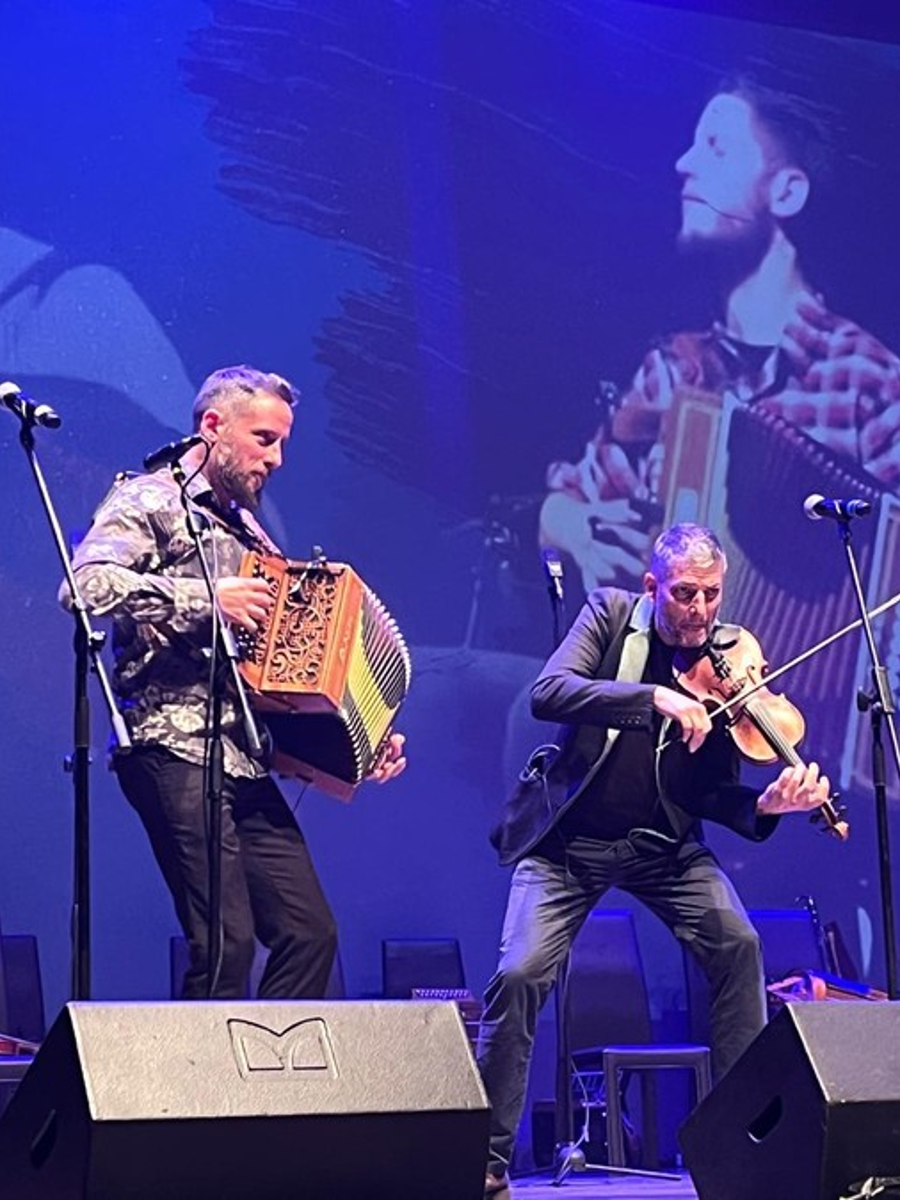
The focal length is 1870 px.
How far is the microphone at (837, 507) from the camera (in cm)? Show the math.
Edge pixels: (803, 505), (871, 513)
Physical span parallel to the image plane ≈ 18.9 cm
Apparent span = √((871 − 803)² + (513 − 505)²) = 68 px
Distance from the camera = focal length × physical span / apparent span = 1870 × 18.9 / 68 = 519.8 cm
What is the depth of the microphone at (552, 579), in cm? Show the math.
Edge pixels: (549, 548), (557, 602)
Physical span parallel to the image plane ≈ 19.2 cm
Apparent span = √((557 − 549)² + (602 − 548)²) = 55 px
Distance from the camera = focal length × physical span / apparent span = 1870 × 19.2 / 55 = 652.8 cm
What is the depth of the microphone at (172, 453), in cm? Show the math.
Edge pixels: (142, 466), (201, 442)
Physical span parallel to the image plane ≈ 14.6 cm
Apparent span = √((201 − 142)² + (466 − 442)²) = 64 px
Distance from the camera = focal length × physical span / apparent span = 1870 × 14.6 / 64 = 426.6 cm
